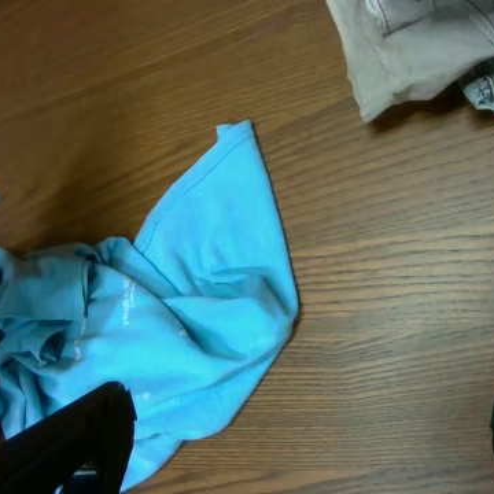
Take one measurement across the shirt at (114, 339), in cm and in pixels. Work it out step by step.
Actual size ≈ 21.2 cm
Edges: (68, 245), (171, 456)
Apparent size = √((171 - 68)² + (456 - 245)²) = 235 px
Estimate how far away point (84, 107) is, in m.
0.460
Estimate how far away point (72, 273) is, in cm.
38.3
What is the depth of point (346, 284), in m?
0.338
